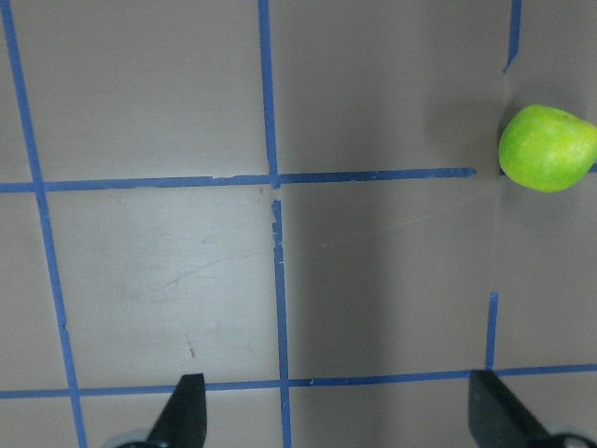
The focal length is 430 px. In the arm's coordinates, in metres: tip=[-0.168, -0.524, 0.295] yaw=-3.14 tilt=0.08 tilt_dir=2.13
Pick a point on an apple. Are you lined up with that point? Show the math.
Apple: at (548, 147)
Where the gripper would land: (302, 228)
Offset right in the image ≈ 0.215 m
Offset up in the image ≈ 0.081 m
Image right, in the arm's axes = (cos(yaw), sin(yaw)) = (cos(-3.14), sin(-3.14)) = (-1.000, -0.002)
Image up, in the arm's axes = (-sin(yaw), cos(yaw)) = (0.002, -1.000)
Move = offset right × image right + offset up × image up = 0.215 × (-1.000, -0.002) + 0.081 × (0.002, -1.000) = (-0.215, -0.081) m
New position = tip + move = (-0.168, -0.524) + (-0.215, -0.081) = (-0.383, -0.605) m
Distance to move = √((-0.215)² + (-0.081)²) = 0.230 m
Lined up (within 0.02 m)? 0.230 ≥ 0.02, so no
